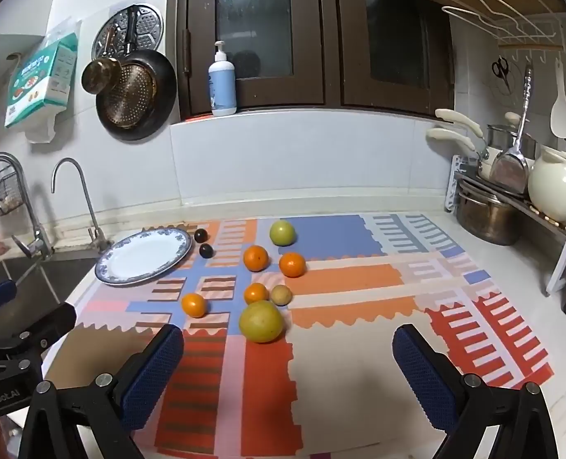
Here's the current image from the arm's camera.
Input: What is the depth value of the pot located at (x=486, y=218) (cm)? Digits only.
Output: 44.2
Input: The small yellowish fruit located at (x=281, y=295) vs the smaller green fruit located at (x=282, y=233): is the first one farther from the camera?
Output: No
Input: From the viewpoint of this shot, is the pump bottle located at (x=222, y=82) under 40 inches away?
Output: Yes
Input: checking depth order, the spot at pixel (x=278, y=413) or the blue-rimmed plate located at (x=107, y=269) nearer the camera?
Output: spot at pixel (x=278, y=413)
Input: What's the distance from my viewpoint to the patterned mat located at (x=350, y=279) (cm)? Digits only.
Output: 37.6
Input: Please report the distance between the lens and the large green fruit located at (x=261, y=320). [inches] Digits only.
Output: 10.1
